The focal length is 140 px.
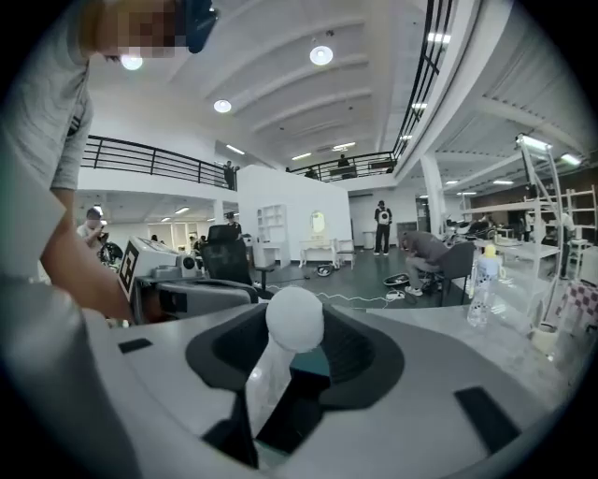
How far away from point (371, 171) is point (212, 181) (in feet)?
19.82

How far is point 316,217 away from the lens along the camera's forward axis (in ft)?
13.22

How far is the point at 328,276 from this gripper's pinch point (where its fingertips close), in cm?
312.3

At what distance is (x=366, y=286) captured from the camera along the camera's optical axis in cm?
227.4

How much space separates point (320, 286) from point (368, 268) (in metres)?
1.42

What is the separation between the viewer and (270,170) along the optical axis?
14.719ft

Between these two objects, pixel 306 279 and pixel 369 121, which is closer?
pixel 306 279

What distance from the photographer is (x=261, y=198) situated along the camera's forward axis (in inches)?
184.60

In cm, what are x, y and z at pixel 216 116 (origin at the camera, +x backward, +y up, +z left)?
(-405.1, 466.1, 316.8)

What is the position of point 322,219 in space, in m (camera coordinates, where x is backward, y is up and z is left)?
(-3.957, 0.467, -0.726)

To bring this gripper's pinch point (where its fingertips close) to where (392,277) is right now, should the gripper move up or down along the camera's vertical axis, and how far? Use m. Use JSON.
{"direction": "down", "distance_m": 0.694}

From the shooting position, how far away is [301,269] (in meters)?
3.67

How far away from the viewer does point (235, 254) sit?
4.985ft

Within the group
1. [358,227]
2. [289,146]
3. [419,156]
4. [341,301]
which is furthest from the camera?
[289,146]

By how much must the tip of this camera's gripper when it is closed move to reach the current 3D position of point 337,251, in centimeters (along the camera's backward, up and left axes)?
(-349.6, -35.4, -106.8)

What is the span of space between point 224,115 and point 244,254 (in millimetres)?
6287

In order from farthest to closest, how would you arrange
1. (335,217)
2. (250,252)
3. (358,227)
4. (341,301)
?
1. (358,227)
2. (250,252)
3. (335,217)
4. (341,301)

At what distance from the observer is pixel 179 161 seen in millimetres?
3176

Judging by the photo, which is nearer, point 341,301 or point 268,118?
point 341,301

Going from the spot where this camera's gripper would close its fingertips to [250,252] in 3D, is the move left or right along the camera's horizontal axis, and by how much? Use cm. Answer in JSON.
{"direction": "left", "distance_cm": 150.8}

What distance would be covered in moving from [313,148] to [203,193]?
6569mm

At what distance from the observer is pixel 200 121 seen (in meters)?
3.59

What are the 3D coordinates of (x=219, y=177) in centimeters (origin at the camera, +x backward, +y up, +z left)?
(-482.9, 226.9, 304.0)

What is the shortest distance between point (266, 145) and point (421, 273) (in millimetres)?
8339

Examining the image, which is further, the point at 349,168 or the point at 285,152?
the point at 285,152

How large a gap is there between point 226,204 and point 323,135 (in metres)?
5.92

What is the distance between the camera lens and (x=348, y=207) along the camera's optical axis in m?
3.68
